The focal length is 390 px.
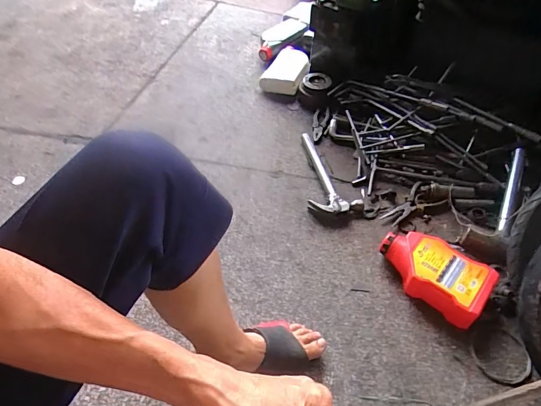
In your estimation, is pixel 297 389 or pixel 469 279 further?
pixel 469 279

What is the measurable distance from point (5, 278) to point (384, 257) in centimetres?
67.3

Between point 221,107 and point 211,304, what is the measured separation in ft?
2.853

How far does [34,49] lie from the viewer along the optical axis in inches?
60.80

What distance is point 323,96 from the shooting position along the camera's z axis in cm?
120.9

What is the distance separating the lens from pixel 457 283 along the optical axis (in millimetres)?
687

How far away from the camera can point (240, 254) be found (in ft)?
2.694

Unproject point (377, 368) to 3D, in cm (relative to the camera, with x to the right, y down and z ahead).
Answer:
(18.5, 28.5, 65.3)

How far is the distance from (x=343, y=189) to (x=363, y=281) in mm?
272

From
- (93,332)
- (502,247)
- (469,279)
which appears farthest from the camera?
(502,247)

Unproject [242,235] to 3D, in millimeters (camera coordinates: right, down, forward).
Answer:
(-60, 72, 857)

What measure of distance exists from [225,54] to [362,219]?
1.122 metres

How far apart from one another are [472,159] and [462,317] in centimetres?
47.9

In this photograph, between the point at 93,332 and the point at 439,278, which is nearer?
the point at 93,332

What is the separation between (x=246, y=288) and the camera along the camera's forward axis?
76.5 centimetres

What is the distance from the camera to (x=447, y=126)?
103.9 centimetres

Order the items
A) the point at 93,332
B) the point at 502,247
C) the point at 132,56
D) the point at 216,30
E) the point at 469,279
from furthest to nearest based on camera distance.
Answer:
1. the point at 216,30
2. the point at 132,56
3. the point at 502,247
4. the point at 469,279
5. the point at 93,332

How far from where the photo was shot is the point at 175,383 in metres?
0.277

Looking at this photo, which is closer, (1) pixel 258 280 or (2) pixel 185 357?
(2) pixel 185 357

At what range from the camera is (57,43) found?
1.562m

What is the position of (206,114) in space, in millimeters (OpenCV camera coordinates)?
(-193, -272, 1207)

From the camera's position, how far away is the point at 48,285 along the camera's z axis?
0.962 feet

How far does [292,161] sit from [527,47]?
2.757 ft
